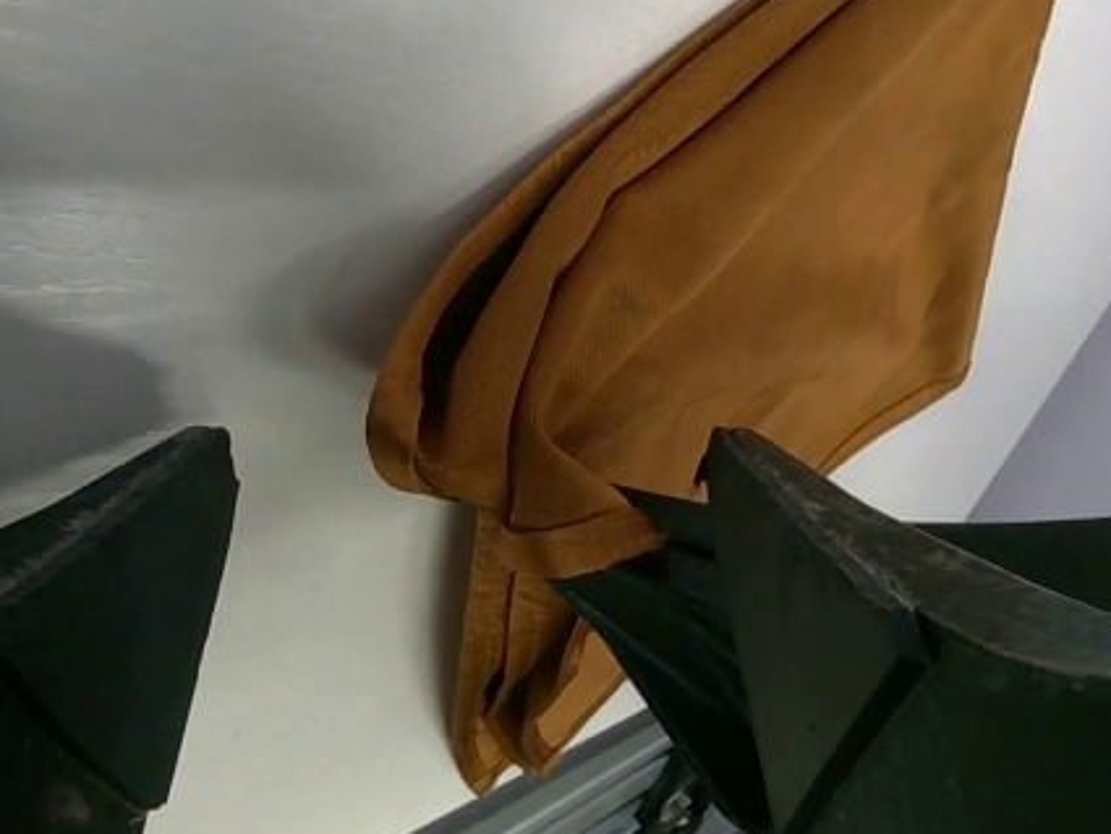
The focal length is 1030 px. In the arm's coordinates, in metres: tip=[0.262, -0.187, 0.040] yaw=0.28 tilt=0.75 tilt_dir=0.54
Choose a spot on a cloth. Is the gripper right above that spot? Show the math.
Cloth: pixel (782, 312)
Going straight down, the gripper lands at: (373, 365)
Offset right in the image ≈ 0.125 m
Offset up in the image ≈ -0.059 m, ignoring height (the point only appears above the landing spot because of the viewpoint)
Image right, in the arm's axes = (cos(yaw), sin(yaw)) = (cos(0.28), sin(0.28)) = (0.961, 0.276)
Image up, in the arm's axes = (-sin(yaw), cos(yaw)) = (-0.276, 0.961)
Move = offset right * image right + offset up * image up = 0.125 * (0.961, 0.276) + (-0.059) * (-0.276, 0.961) = (0.136, -0.022) m
New position = tip + move = (0.262, -0.187) + (0.136, -0.022) = (0.398, -0.209) m
Length of the move = sqrt(0.136^2 + (-0.022)^2) = 0.138 m
Lined up (within 0.02 m)? 0.138 >= 0.02, so no
